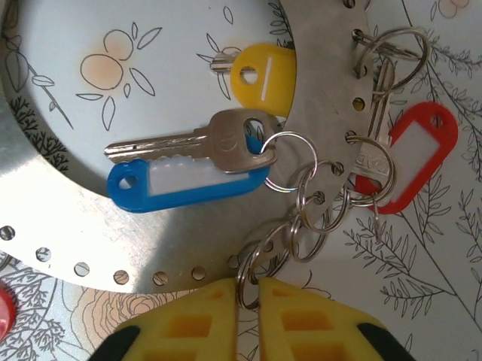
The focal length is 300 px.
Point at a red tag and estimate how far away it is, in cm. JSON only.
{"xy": [410, 154], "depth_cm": 11.1}
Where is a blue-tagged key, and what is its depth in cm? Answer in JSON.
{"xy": [188, 161], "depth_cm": 9.2}
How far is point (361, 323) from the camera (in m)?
0.063
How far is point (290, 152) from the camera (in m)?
0.097
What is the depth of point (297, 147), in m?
0.097
